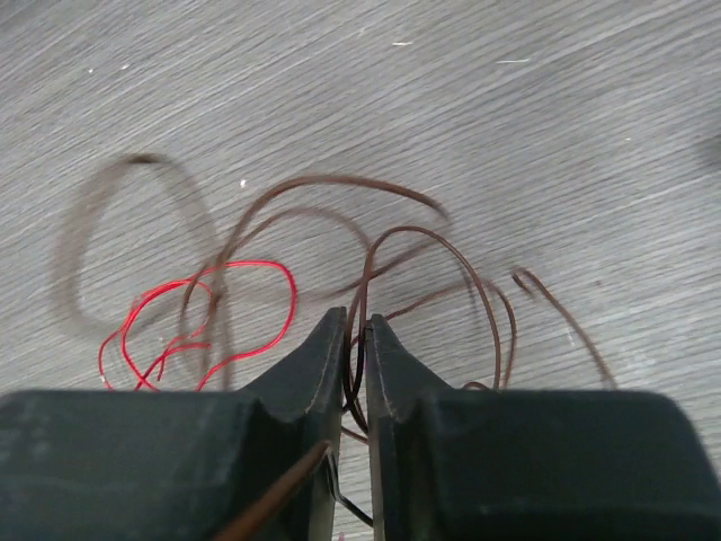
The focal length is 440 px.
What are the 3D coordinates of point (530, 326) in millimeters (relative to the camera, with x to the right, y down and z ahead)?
(69, 23, 182)

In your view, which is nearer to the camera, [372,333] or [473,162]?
[372,333]

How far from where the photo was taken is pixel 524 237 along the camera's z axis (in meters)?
0.181

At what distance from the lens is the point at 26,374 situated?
249 mm

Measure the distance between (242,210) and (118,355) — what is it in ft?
0.347

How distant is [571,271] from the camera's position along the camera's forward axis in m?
0.177

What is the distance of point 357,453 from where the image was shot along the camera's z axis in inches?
7.97

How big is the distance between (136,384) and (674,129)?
0.890ft

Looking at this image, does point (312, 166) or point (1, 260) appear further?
point (1, 260)

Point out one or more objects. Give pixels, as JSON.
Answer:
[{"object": "red cable", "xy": [193, 343]}]

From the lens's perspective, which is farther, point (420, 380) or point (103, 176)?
point (103, 176)

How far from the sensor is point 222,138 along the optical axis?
8.35 inches

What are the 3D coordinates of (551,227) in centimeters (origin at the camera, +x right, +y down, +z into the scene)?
(7.7, -1.7, 17.8)

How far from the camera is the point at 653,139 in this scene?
0.167m

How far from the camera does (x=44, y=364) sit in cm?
24.6

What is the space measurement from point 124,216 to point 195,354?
0.265 feet

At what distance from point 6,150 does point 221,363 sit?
175mm

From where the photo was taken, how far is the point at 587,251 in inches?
6.89
